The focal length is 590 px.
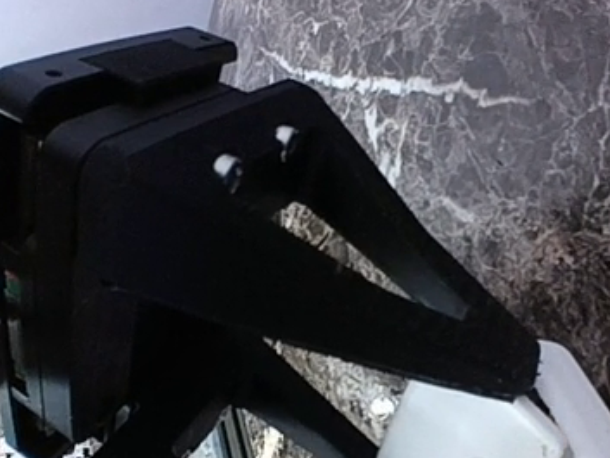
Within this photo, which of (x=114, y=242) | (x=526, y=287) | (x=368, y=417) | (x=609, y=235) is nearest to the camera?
(x=114, y=242)

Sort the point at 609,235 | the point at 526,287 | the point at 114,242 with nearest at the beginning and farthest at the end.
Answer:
1. the point at 114,242
2. the point at 609,235
3. the point at 526,287

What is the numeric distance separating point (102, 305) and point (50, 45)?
631 millimetres

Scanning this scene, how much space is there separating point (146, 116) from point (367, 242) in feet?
0.176

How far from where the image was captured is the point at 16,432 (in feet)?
0.410

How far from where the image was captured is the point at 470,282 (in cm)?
10.9

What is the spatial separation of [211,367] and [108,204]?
72 millimetres

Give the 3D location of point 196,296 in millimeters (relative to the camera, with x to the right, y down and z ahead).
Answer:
(-17, 10, 89)

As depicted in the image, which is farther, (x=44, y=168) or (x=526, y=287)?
(x=526, y=287)

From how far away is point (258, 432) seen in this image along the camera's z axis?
1.033ft

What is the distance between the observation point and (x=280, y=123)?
0.113 meters

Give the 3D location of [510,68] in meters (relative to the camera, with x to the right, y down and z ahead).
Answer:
(0.053, -0.043, 0.145)

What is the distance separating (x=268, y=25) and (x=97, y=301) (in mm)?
313

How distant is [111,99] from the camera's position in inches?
3.85

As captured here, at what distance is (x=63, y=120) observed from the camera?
0.298 ft

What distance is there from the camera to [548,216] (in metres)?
0.127

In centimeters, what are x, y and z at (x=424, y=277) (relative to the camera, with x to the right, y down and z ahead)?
(2.3, 0.9, 11.2)

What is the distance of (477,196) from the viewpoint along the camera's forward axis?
0.154 m

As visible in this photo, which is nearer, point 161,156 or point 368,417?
point 161,156

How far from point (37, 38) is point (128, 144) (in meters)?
0.645

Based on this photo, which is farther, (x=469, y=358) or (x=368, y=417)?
(x=368, y=417)

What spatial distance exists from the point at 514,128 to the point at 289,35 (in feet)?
0.712

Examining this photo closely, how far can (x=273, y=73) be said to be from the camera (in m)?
0.352
